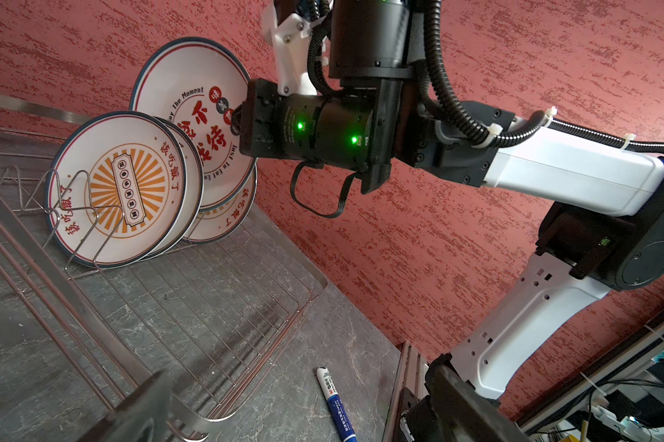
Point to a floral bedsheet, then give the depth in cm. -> Not visible.
Point to a red-character plate. -> <188, 93>
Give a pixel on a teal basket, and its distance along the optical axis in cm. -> Not in frame.
